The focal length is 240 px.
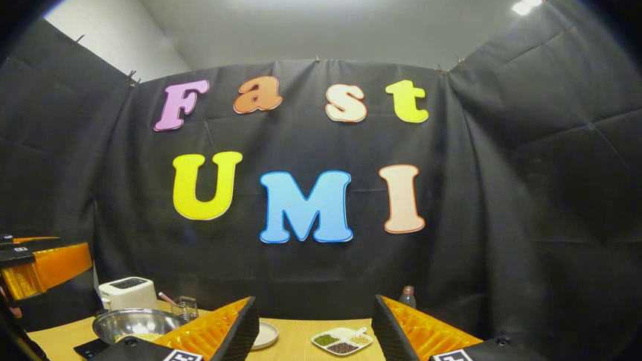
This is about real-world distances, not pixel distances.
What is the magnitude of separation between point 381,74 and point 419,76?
22.0cm

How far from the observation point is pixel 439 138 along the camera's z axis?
99.4 centimetres

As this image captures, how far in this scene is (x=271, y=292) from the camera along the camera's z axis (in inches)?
32.13

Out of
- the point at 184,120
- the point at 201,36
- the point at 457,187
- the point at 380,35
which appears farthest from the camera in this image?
the point at 380,35

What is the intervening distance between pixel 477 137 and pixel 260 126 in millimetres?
972

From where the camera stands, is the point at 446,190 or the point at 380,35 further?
the point at 380,35

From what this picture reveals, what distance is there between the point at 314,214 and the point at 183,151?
0.693 metres

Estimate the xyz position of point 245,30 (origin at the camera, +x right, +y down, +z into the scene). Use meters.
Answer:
(-0.776, -1.817, 1.960)

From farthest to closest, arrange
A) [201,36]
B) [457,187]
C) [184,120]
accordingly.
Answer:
[201,36], [184,120], [457,187]

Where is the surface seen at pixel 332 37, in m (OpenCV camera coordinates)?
(0.130, -1.802, 2.200)

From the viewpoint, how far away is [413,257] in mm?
850

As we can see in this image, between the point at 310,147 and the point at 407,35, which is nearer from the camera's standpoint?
the point at 310,147

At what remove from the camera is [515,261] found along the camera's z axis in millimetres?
572

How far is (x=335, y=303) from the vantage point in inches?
31.53

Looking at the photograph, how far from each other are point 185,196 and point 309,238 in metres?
0.569

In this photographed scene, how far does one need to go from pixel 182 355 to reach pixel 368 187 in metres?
0.919

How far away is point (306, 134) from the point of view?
3.322 feet

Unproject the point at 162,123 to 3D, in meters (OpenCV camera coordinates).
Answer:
(-0.812, -0.357, 1.007)

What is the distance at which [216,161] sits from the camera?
96.9 cm

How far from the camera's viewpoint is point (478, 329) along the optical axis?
0.614m

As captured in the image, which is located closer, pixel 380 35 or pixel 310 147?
pixel 310 147

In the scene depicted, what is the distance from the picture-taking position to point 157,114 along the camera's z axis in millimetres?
1018

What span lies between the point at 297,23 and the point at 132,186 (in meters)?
2.292
